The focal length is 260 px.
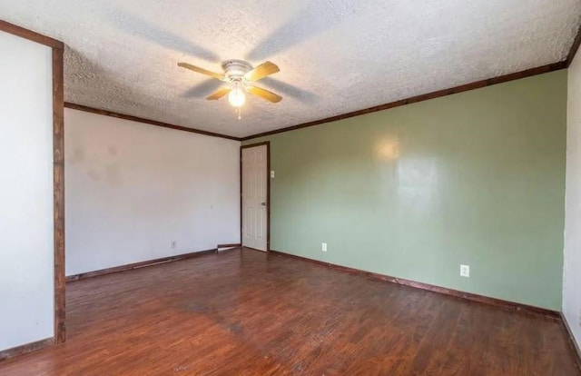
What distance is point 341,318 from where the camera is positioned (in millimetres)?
2469

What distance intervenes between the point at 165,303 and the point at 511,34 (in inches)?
152

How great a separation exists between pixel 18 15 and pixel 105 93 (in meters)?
1.37

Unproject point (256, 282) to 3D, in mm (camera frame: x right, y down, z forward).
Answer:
(-444, 1225, 3438)

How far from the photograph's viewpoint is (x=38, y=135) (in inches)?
77.7

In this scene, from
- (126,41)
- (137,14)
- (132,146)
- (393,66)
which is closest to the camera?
(137,14)

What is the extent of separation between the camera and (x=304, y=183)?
14.8 ft

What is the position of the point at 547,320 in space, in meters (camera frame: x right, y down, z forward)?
(2.34, 1.20, 2.39)

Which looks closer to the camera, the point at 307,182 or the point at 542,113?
the point at 542,113

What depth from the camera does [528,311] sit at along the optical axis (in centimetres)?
253

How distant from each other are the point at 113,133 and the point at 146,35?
2.48 metres

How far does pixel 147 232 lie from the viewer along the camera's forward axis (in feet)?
13.8

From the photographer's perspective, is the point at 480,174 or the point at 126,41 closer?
the point at 126,41

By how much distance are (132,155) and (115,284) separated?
1888 mm

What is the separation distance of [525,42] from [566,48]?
417 mm

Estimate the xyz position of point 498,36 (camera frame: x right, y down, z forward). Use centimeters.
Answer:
(156, -113, 197)

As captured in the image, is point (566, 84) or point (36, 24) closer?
point (36, 24)

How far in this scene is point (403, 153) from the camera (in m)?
3.37

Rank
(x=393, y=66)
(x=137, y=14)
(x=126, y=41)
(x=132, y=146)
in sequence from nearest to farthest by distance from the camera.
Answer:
(x=137, y=14) < (x=126, y=41) < (x=393, y=66) < (x=132, y=146)

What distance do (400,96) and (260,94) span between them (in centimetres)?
180

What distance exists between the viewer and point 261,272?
387cm

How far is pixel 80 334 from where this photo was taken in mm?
2170

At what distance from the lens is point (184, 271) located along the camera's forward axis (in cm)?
390
